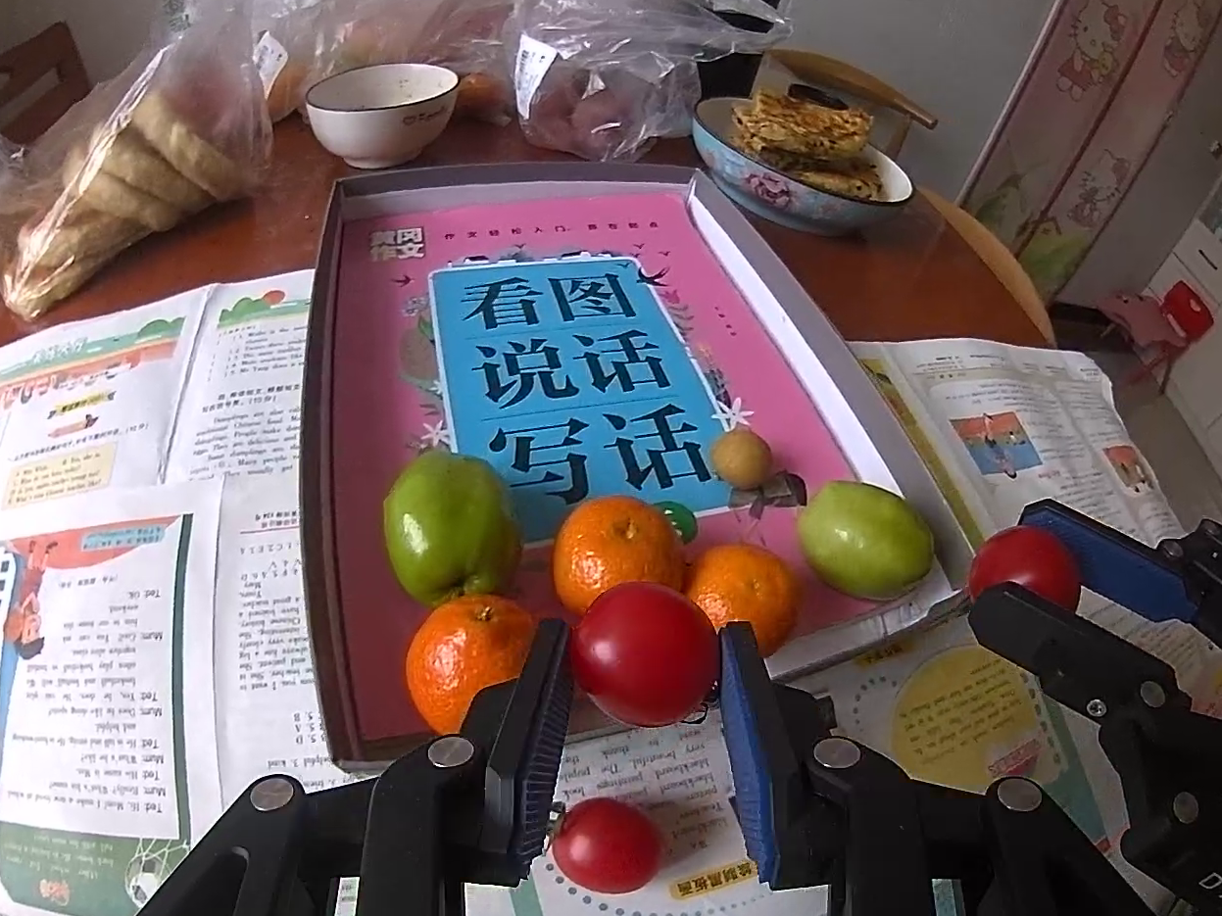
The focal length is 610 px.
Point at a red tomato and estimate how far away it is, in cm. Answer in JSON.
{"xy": [644, 649], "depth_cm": 10.9}
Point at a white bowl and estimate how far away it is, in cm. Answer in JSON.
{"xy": [382, 114], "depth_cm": 31.0}
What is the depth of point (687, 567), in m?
0.192
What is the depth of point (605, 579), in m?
0.171
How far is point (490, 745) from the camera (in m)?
0.083
